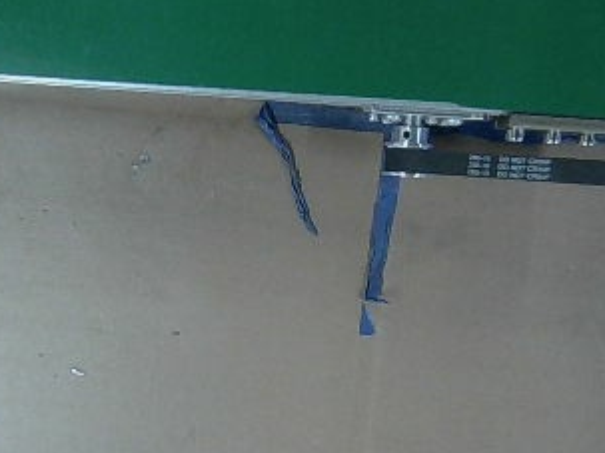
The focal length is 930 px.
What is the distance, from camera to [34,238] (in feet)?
1.449

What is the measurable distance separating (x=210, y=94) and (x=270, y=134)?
0.075 metres

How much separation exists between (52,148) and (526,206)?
8.88 inches

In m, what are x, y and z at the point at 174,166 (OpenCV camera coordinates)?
(-0.061, -0.028, 0.442)

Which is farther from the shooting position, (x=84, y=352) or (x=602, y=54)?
(x=84, y=352)

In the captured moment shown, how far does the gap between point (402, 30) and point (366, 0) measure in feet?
0.059

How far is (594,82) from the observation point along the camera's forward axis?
376mm

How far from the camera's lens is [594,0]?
374 mm

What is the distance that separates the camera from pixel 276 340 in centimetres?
44.9

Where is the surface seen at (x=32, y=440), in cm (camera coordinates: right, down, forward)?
(-13.4, 10.6, 44.8)

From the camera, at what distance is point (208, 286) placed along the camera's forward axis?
446mm

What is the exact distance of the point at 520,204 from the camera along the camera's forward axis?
1.475ft

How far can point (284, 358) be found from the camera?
450 mm

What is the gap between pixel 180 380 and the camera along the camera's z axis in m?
0.449

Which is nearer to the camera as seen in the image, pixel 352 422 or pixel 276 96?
pixel 276 96

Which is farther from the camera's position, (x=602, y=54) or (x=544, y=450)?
(x=544, y=450)

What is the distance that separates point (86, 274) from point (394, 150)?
0.520ft

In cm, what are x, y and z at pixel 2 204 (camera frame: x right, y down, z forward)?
(-14.4, -1.1, 44.0)

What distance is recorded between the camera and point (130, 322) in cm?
44.6

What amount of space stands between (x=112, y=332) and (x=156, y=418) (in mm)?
48

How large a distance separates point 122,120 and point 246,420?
6.17 inches
